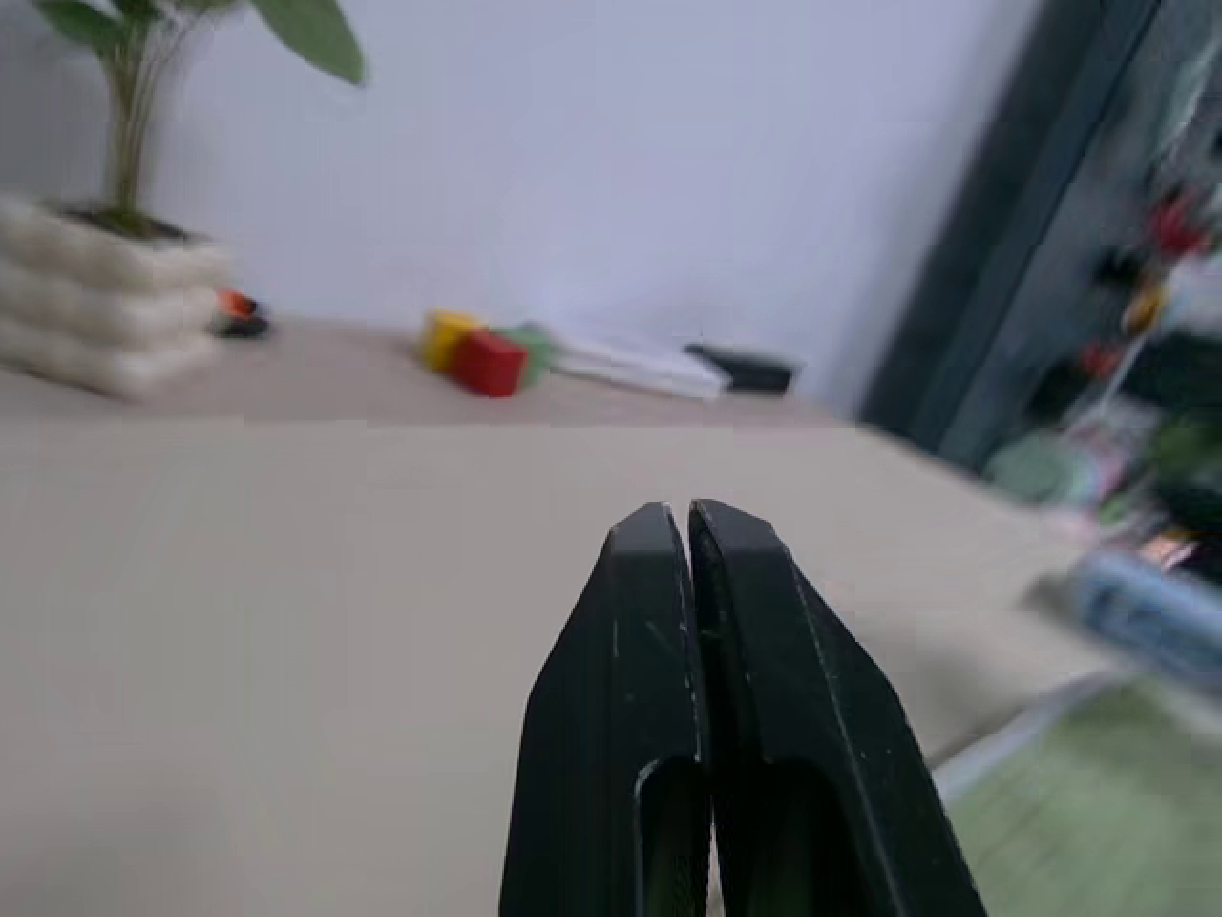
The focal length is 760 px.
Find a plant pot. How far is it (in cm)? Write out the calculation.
Position in the image: (107, 314)
Opposite edges: (85, 386), (116, 236)
Span in the image = sqrt((116 - 85)**2 + (386 - 236)**2) = 153 px
Real span ~ 7.8 cm
Distance from the camera = focal length * real span / span in the image = 760 * 7.8 / 153 = 38.7 cm
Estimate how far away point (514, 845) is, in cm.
5.6
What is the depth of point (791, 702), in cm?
6.3
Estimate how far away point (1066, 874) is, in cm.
25.8
